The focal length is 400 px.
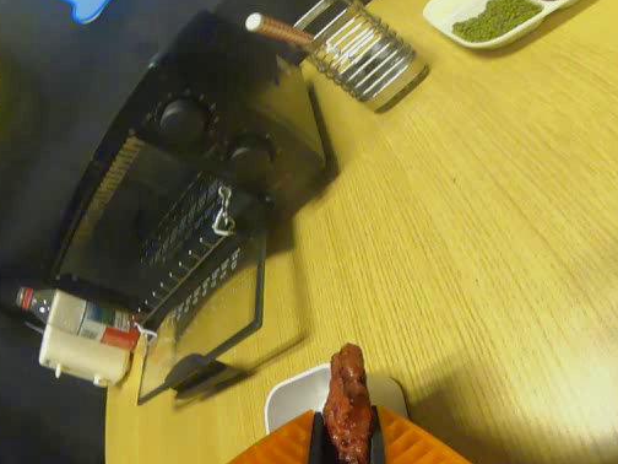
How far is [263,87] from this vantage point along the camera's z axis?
0.330 meters

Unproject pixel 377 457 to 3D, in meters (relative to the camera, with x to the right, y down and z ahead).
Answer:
(0.018, 0.073, 0.095)

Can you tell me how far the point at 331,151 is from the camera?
364 millimetres

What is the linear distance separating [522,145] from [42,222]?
91.1 cm

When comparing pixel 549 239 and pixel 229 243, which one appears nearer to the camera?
pixel 549 239

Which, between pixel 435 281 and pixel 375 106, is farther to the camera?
pixel 375 106

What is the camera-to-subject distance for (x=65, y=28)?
46.5cm

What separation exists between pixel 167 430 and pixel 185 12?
65.2 centimetres

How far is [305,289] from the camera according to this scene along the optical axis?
0.297 meters

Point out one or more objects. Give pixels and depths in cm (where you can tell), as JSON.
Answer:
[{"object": "counter", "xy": [592, 227], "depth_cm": 14.1}, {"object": "small white plate", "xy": [298, 398]}]

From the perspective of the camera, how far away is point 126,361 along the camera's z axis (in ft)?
1.965

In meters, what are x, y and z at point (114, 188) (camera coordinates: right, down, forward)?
(-0.175, -0.045, 0.320)

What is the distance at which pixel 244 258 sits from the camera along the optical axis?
0.330 metres

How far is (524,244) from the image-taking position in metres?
0.168

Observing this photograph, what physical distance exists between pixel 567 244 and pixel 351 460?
0.446 ft

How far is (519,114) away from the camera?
203 millimetres

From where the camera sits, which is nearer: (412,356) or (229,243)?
(412,356)

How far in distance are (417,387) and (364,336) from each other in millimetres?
55
